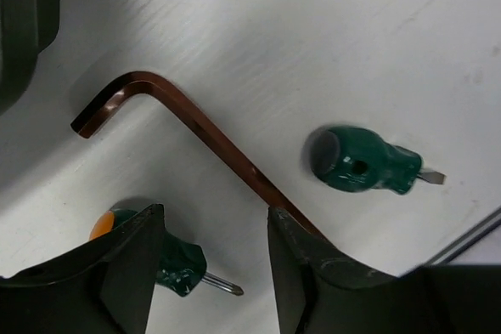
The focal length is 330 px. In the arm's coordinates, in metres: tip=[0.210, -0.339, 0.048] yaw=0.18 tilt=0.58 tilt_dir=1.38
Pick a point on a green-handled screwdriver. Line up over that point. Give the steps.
Green-handled screwdriver: at (182, 262)
Going straight down, the gripper lands at: (202, 185)
Offset right in the image ≈ -0.014 m
Offset up in the image ≈ -0.034 m
Image right, in the arm's axes = (cos(yaw), sin(yaw)) = (cos(0.18), sin(0.18)) = (0.984, 0.179)
Image up, in the arm's axes = (-sin(yaw), cos(yaw)) = (-0.179, 0.984)
Move = offset right × image right + offset up × image up = -0.014 × (0.984, 0.179) + (-0.034) × (-0.179, 0.984) = (-0.008, -0.036) m
Goal = tip + move = (0.210, -0.339) + (-0.008, -0.036) = (0.202, -0.375) m
Distance to move = √((-0.008)² + (-0.036)²) = 0.037 m
Lined up to begin with (within 0.02 m)? 0.037 ≥ 0.02, so no
